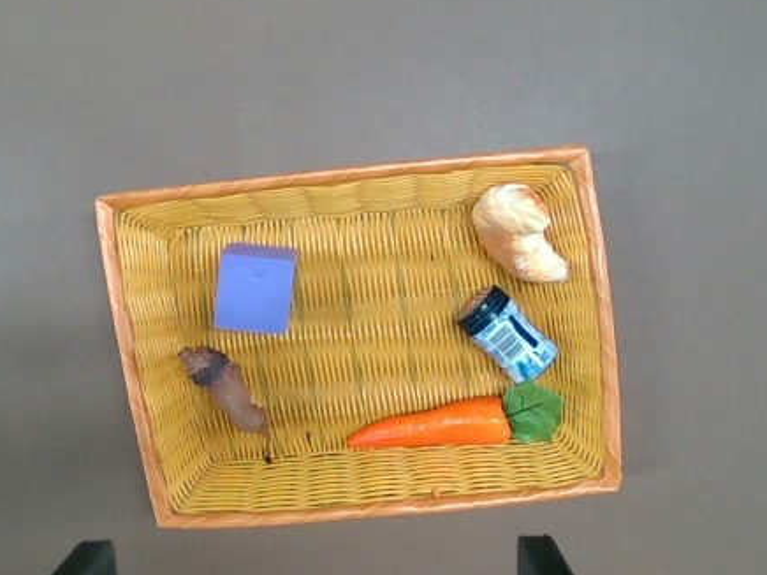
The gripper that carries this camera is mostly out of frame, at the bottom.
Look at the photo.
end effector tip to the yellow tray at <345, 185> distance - 0.408 m
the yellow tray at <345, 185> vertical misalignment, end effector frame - up by 0.106 m
